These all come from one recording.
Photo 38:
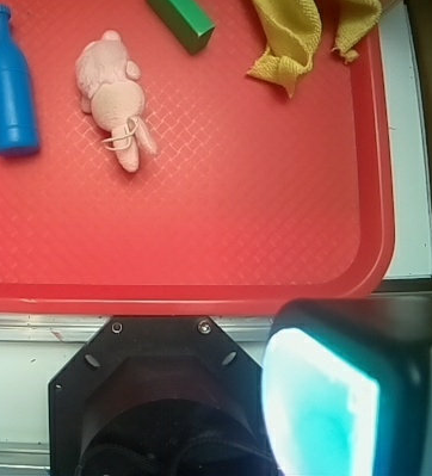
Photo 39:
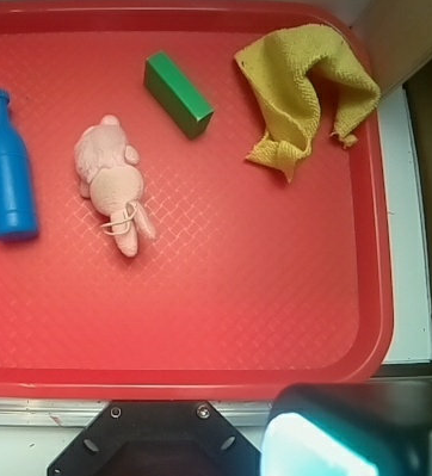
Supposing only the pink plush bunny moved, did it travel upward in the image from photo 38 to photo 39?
no

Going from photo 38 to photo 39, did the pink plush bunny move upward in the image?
no

